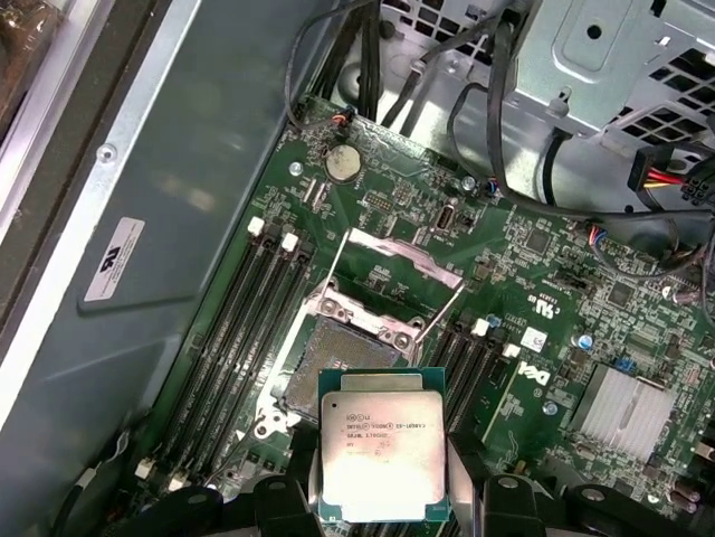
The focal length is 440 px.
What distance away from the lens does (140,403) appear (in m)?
0.249

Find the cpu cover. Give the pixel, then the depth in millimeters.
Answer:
[391,252], 258 millimeters

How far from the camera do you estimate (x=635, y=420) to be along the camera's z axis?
9.83 inches

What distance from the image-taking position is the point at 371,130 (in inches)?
10.15

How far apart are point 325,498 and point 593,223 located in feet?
0.693

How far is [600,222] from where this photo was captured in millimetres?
253

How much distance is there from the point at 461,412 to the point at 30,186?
0.750 ft

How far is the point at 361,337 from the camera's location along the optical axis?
25.4 cm

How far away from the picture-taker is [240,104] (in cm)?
18.4

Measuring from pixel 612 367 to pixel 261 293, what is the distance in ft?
0.688

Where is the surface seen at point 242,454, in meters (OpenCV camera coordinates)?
(-0.067, 0.105, 0.257)

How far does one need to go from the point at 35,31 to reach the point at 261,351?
24.1cm

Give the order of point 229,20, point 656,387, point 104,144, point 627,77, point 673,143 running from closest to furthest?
point 104,144, point 229,20, point 627,77, point 673,143, point 656,387

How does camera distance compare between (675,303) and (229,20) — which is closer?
(229,20)

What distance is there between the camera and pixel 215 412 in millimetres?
254

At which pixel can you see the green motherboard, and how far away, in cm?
[525,281], 26.0 cm

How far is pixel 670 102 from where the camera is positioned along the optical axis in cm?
22.3

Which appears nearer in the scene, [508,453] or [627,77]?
[627,77]

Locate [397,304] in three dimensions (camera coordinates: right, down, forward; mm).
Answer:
(23, 18, 258)
